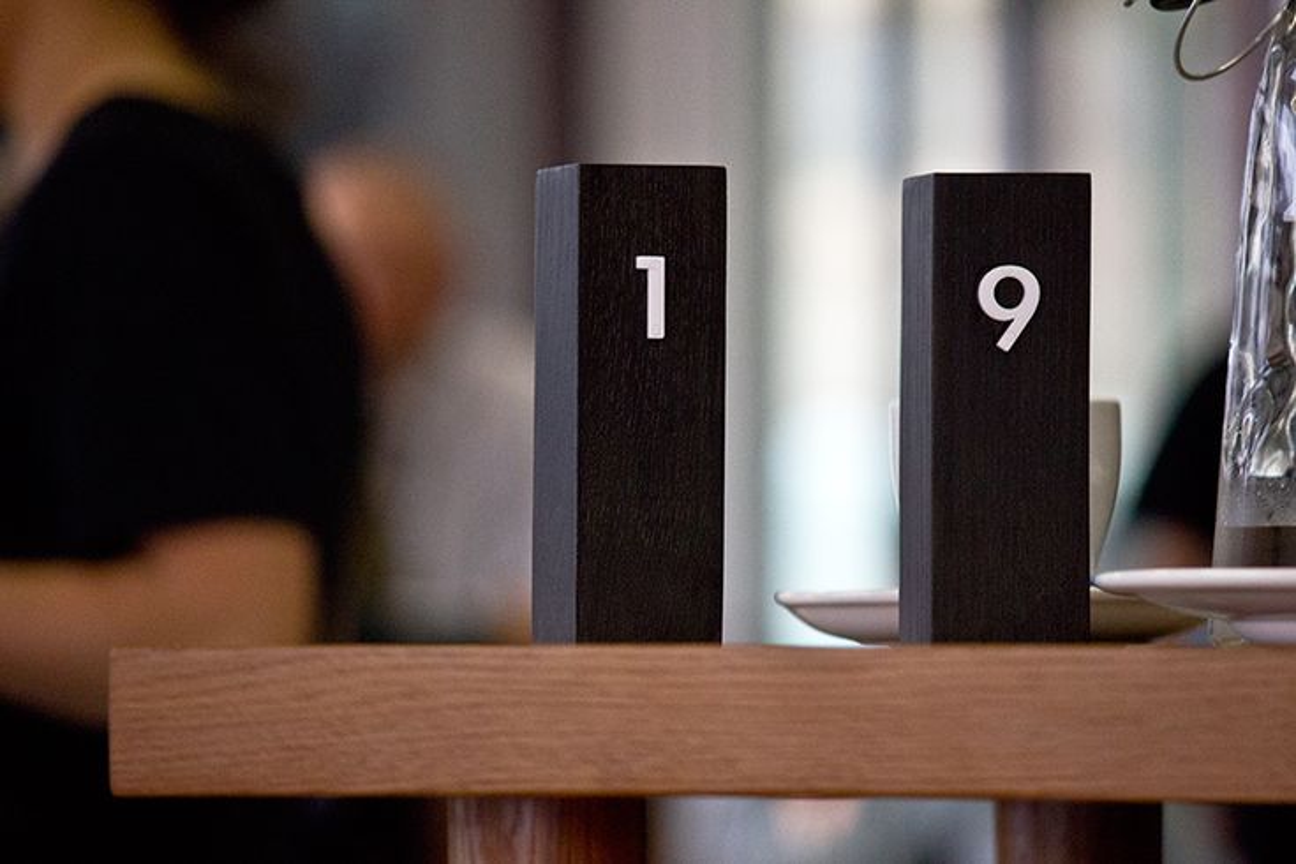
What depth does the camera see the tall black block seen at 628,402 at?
1083 mm.
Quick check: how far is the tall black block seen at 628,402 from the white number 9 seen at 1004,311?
122 mm.
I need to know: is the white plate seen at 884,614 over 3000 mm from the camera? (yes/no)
No.
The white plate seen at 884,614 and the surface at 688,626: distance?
145 mm.
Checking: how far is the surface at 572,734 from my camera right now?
1007 mm.
